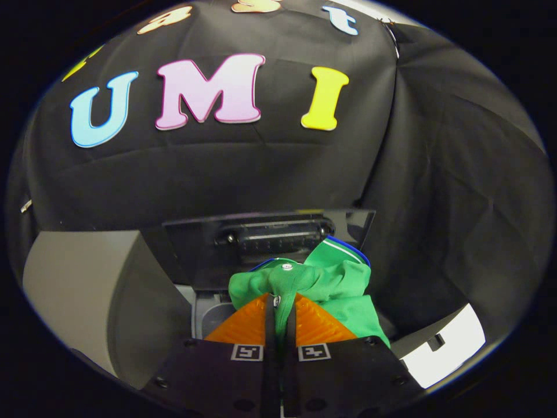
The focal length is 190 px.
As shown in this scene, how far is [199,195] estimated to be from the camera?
2.189ft

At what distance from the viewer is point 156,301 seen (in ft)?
0.76

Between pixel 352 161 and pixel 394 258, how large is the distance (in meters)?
0.54

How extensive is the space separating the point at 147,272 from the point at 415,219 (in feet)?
2.82

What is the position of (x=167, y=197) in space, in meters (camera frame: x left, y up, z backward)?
(0.419, 0.056, -0.630)

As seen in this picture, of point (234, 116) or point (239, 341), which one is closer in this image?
point (239, 341)

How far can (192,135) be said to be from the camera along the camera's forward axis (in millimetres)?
545

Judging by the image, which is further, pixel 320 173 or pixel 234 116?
pixel 320 173

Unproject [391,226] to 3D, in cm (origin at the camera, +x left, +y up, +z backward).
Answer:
(-50.0, -8.2, -73.0)

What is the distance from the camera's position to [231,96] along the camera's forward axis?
0.50 metres

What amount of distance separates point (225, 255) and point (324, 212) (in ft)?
0.64

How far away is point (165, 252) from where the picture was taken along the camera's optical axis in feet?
2.48

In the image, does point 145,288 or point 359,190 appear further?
point 359,190

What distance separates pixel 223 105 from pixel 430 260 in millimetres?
1008

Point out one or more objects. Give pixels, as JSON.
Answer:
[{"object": "green garment", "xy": [336, 290]}, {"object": "washing machine", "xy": [81, 284]}]

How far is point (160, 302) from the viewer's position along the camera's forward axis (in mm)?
241

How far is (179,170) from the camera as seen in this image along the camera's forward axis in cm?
59.6

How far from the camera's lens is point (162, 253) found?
75.3 cm
